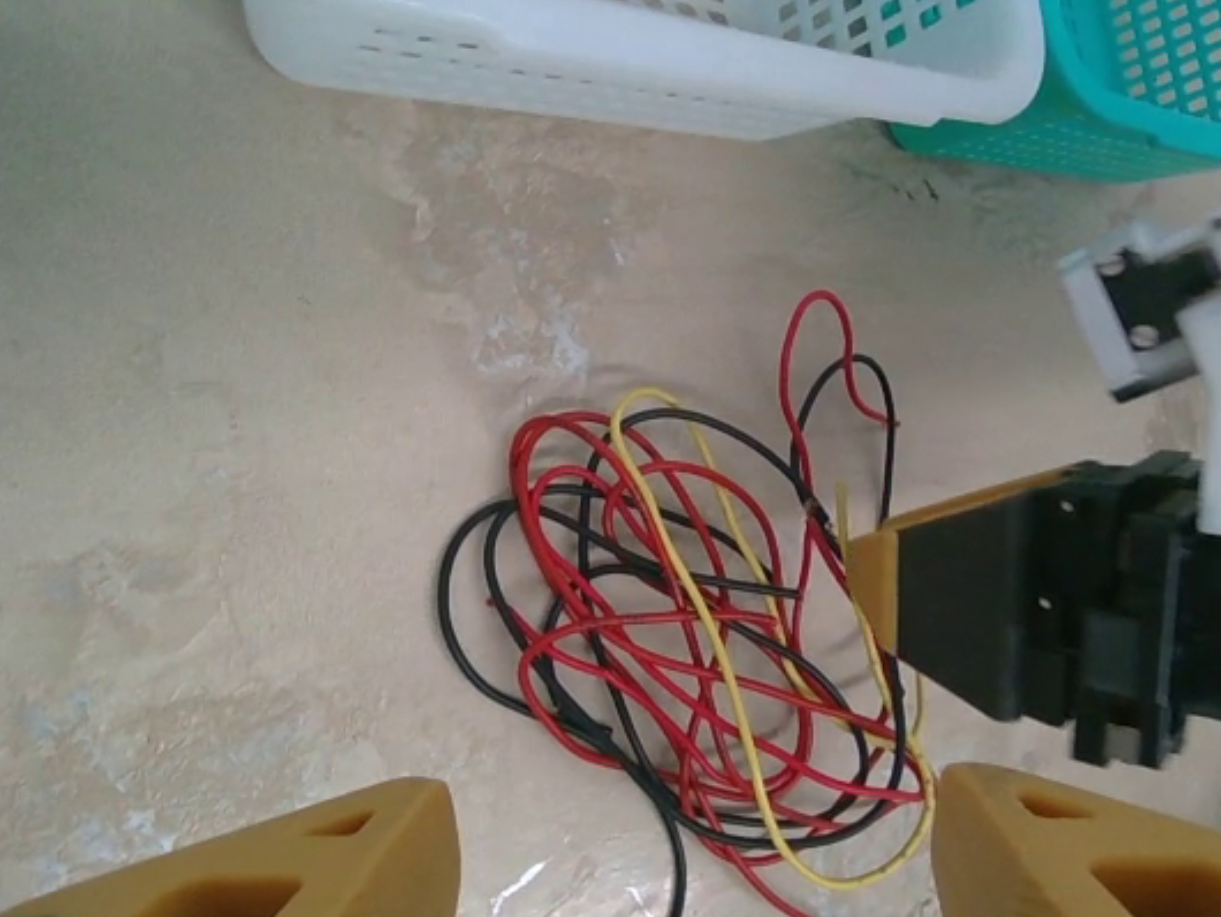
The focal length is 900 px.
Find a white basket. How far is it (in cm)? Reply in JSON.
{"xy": [722, 35], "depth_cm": 21.8}
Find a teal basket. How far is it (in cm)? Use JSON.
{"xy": [1192, 47], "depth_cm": 48.8}
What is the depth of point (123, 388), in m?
0.229
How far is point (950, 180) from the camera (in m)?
0.432
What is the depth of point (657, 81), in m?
0.216
